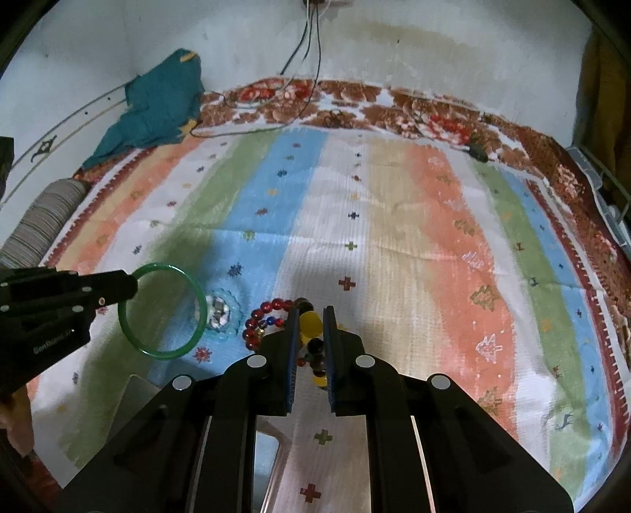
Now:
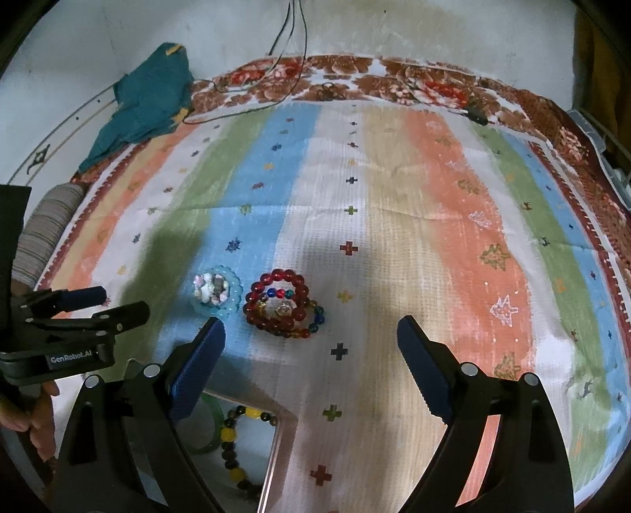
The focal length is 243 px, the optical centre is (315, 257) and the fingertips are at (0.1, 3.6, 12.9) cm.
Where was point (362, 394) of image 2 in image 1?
[351, 422]
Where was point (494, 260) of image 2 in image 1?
[484, 300]
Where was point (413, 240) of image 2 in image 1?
[408, 280]
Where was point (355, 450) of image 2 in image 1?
[344, 473]
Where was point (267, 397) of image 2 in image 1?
[261, 419]
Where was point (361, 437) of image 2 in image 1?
[349, 461]
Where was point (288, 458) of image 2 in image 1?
[280, 476]
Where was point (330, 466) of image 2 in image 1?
[320, 485]
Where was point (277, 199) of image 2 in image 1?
[279, 228]
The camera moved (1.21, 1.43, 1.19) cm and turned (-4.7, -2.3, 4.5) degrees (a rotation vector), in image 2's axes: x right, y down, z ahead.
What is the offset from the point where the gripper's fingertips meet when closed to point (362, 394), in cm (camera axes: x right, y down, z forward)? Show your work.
Same point in image 1: (351, 422)
Lens distortion: too large to triangulate
Depth by eye ~ 18.0 cm
Right of the camera ~ 4.0 cm
Down from the camera ~ 11.6 cm
Offset = (right, down, depth) - fingertips = (4.0, 11.6, 18.0) - (0.1, 3.6, 12.9) = (3.9, 8.0, 5.1) cm
Between the fingers? no
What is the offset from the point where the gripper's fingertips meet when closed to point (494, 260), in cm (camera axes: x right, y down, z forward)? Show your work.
Same point in image 1: (484, 300)
Lens distortion: too large to triangulate
Depth by eye ~ 24.0 cm
Right of the camera ~ 22.2 cm
Down from the camera ~ 0.3 cm
Offset = (right, down, depth) - fingertips = (22.2, 0.3, 24.0) - (0.1, 3.6, 12.9) = (22.1, -3.3, 11.1) cm
Between the fingers? no
